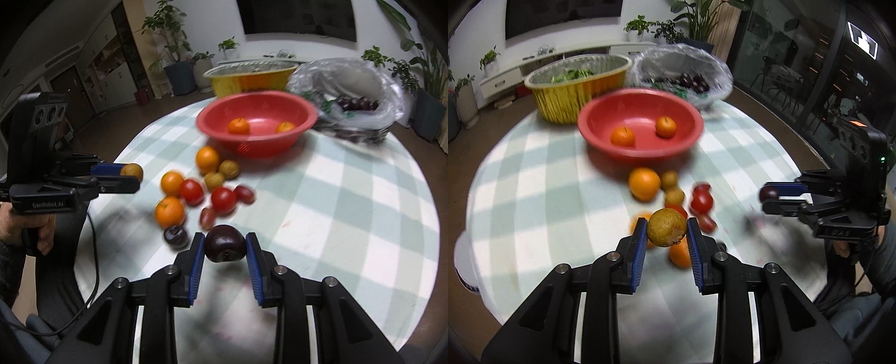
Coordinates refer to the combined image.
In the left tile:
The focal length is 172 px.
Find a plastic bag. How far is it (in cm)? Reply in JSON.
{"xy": [349, 81], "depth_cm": 24.5}
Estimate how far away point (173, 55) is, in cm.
183.8
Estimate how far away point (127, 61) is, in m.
2.114
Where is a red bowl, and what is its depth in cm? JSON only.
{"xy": [305, 112], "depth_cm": 23.7}
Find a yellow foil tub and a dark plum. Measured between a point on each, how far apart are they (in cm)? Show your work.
Yellow foil tub: pixel (252, 76), depth ~ 28.3 cm
Dark plum: pixel (224, 243), depth ~ 10.7 cm
Gap in the image plane ~ 27.3 cm
Depth gap = 28.3 - 10.7 = 17.6 cm
Straight-line distance = sqrt(gap in the image plane**2 + depth gap**2) = sqrt(27.3**2 + 17.6**2) = 32.5 cm
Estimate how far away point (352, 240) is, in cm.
14.4
